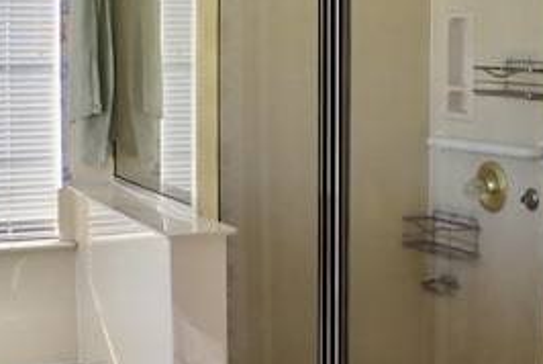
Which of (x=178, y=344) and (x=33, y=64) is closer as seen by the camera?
(x=178, y=344)

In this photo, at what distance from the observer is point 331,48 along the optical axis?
112 inches

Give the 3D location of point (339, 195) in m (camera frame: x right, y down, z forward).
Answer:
(0.19, 0.04, 2.92)

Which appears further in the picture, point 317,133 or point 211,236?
point 317,133

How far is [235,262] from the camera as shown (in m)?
2.89

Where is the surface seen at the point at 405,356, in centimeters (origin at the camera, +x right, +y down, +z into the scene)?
(41, 53, 313)

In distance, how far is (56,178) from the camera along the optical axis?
3295 mm

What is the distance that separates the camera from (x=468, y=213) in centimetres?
323

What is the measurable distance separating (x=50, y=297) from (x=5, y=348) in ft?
0.67

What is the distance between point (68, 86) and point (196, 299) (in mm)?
1097

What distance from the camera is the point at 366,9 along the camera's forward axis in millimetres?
2938

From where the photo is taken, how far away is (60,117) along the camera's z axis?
327cm

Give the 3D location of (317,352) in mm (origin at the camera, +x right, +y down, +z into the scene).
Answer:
(130, 480, 2926)

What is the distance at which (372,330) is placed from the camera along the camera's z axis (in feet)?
10.0

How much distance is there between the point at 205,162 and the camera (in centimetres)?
275

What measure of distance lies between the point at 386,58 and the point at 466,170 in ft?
1.54

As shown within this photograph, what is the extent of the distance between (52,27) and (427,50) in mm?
1164

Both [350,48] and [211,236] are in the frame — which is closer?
[211,236]

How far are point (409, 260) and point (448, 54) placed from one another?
0.64m

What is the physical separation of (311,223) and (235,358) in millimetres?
430

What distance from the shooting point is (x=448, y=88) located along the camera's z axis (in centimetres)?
315
